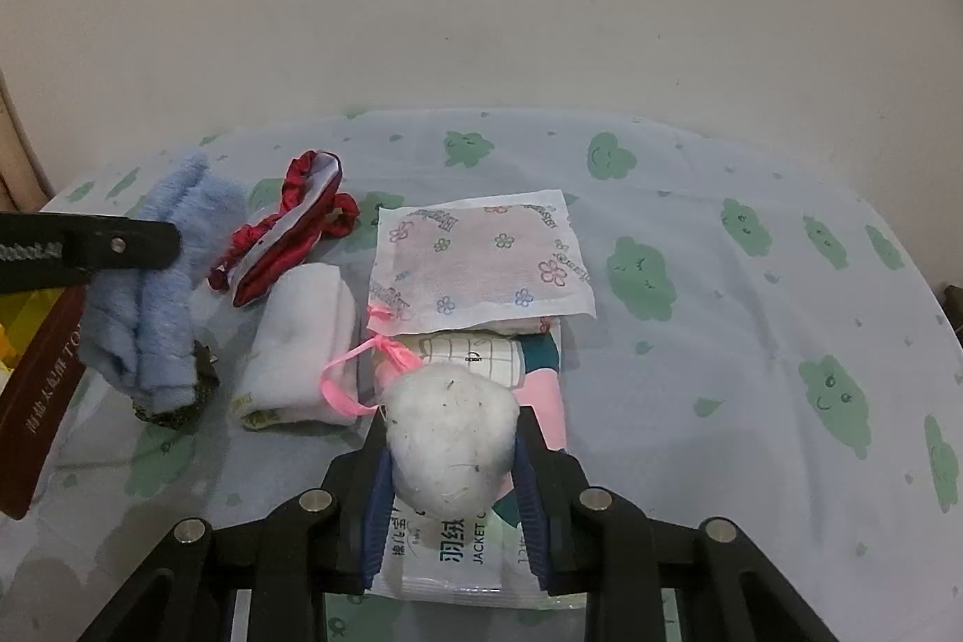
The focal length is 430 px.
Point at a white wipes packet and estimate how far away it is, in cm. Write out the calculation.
Position in the image: (455, 265)
Opposite edges: (371, 274), (579, 252)
Size in pixels = √((579 − 371)² + (274 − 252)²) = 209 px
Actual size ≈ 9.9 cm
Distance = focal length × actual size / size in pixels = 430 × 9.9 / 209 = 20.4 cm
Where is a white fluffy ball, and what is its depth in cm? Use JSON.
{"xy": [451, 421], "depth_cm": 10.1}
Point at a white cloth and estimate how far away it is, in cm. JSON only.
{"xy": [309, 321], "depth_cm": 18.9}
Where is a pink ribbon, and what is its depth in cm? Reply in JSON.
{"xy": [331, 387], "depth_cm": 16.2}
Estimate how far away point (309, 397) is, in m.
0.165
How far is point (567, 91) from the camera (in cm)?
37.5
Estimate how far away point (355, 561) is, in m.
0.064
